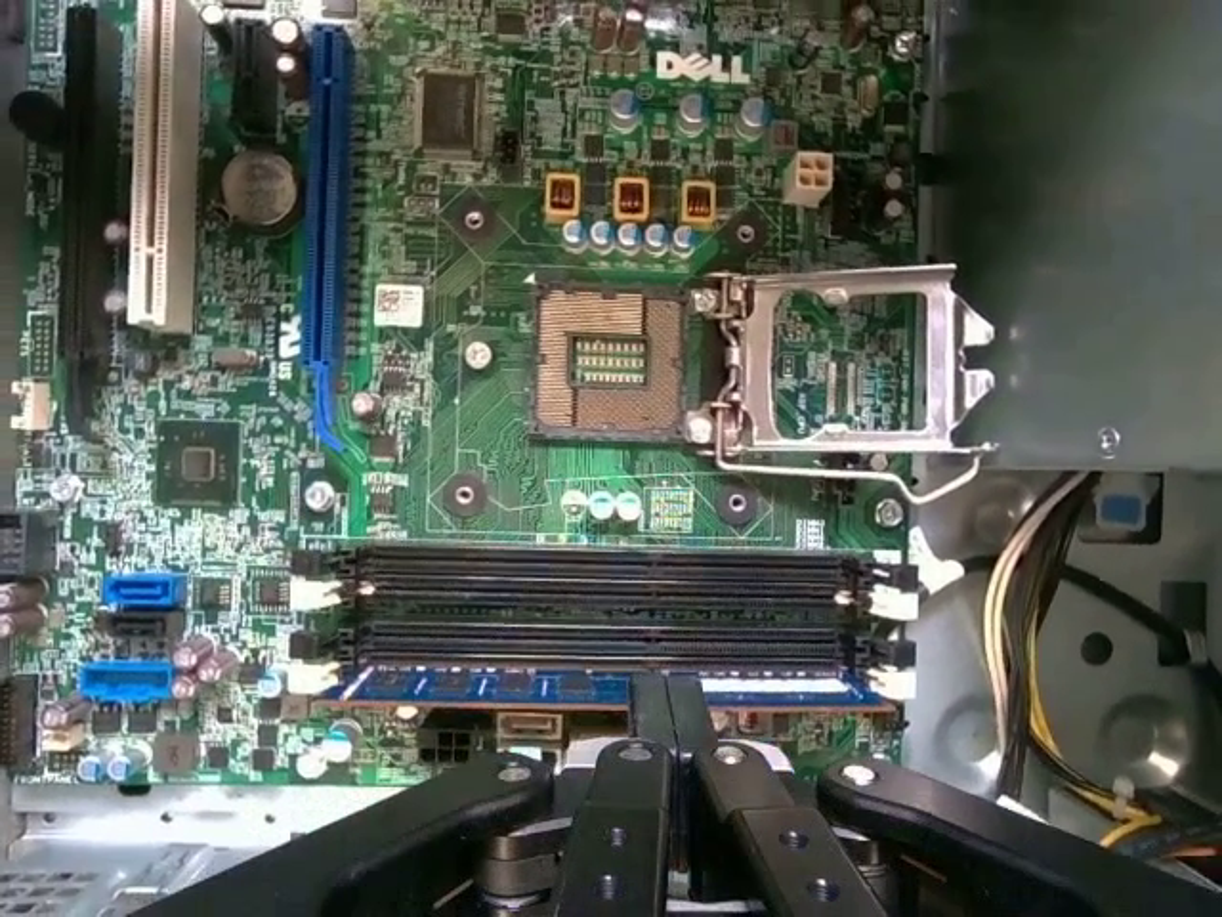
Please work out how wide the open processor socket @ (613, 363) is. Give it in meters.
Probably around 0.040 m.

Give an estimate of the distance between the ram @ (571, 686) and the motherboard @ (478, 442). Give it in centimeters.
Straight line: 7.0 cm.

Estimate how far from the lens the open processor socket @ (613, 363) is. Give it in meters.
Around 0.207 m.

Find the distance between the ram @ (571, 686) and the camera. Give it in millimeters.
I'd estimate 186 mm.

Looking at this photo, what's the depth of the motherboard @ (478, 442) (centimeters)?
It's 20.7 cm away.

